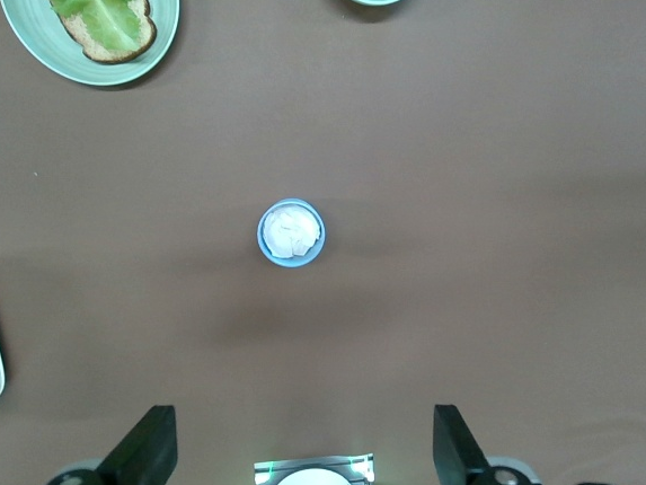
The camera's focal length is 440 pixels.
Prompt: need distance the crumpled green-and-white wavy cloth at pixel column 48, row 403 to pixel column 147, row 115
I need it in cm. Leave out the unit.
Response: Not in frame.

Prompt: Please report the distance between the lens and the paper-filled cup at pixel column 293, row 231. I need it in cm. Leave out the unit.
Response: 54.7

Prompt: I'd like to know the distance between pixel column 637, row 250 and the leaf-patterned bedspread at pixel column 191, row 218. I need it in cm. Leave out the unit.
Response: No leaf-patterned bedspread visible.

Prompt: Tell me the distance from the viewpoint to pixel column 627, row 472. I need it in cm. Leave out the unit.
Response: 75.9

